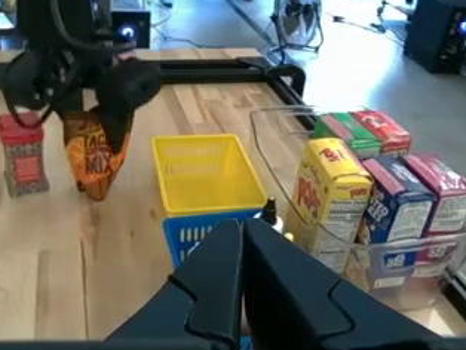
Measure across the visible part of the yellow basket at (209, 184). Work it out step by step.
Physical span ~ 11.8 cm
Edges: (158, 177), (252, 168)
Span in the image = sqrt((252 - 158)**2 + (177 - 168)**2) = 94 px
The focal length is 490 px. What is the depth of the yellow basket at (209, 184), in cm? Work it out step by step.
Depth = focal length * physical span / span in the image = 490 * 11.8 / 94 = 61.5 cm
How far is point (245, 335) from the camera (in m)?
0.375
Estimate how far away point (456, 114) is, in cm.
282.3
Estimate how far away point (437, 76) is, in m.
3.306
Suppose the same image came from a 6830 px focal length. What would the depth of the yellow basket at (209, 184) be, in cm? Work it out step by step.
Depth = focal length * physical span / span in the image = 6830 * 11.8 / 94 = 857.4 cm
